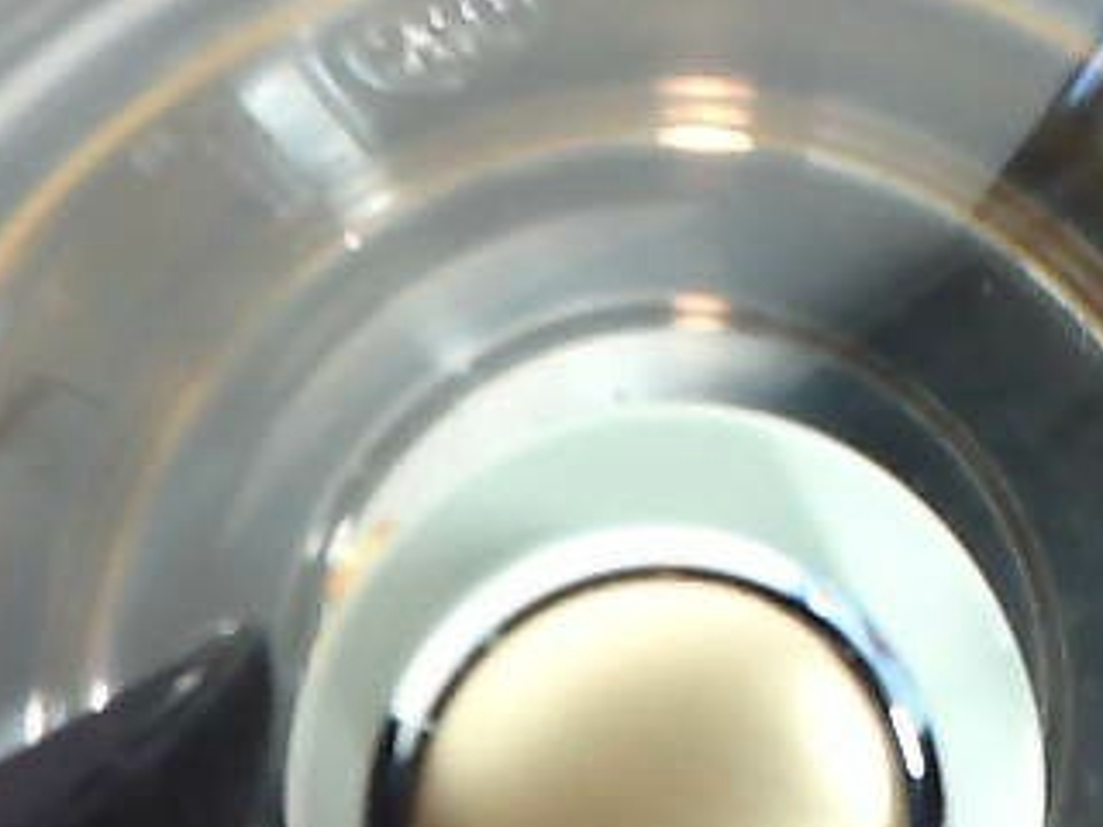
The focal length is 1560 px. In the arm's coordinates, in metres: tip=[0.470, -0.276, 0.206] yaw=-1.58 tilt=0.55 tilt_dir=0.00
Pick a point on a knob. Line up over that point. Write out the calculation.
Knob: pixel (653, 821)
Going straight down, the gripper lands at: (755, 673)
Offset right in the picture ~ -0.008 m
Offset up in the picture ~ -0.011 m
Picture right, in the arm's axes = (cos(yaw), sin(yaw)) = (cos(-1.58), sin(-1.58)) = (-0.009, -1.000)
Picture up, in the arm's axes = (-sin(yaw), cos(yaw)) = (1.000, -0.009)
Move = offset right * picture right + offset up * picture up = -0.008 * (-0.009, -1.000) + (-0.011) * (1.000, -0.009) = (-0.011, 0.008) m
Target = tip + move = (0.470, -0.276) + (-0.011, 0.008) = (0.459, -0.268) m
Length of the move = sqrt((-0.011)**2 + 0.008**2) = 0.014 m
Lined up before the move (within 0.02 m)? 0.014 < 0.02, so yes
